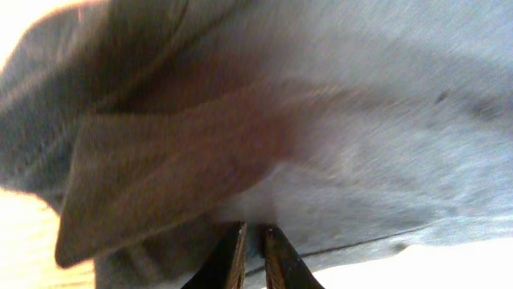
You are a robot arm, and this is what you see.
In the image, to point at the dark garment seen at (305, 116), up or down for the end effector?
up
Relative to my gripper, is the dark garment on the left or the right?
right
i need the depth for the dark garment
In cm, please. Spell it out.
nine centimetres
